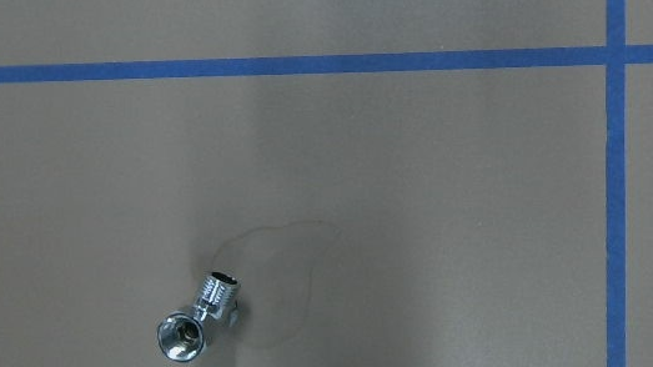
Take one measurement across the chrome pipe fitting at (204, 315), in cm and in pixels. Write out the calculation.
Physical span ≈ 5.1 cm
Edges: (165, 355), (238, 281)
Span in the image = sqrt((238 - 165)^2 + (355 - 281)^2) = 104 px
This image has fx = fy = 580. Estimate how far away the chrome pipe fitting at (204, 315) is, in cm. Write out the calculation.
Distance from the camera = focal length * physical span / span in the image = 580 * 5.1 / 104 = 28.4 cm
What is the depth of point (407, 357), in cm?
33.0
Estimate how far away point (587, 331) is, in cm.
32.0
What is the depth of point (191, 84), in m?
0.340
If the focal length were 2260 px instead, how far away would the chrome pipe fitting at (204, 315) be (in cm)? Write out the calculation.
Distance from the camera = focal length * physical span / span in the image = 2260 * 5.1 / 104 = 110.8 cm
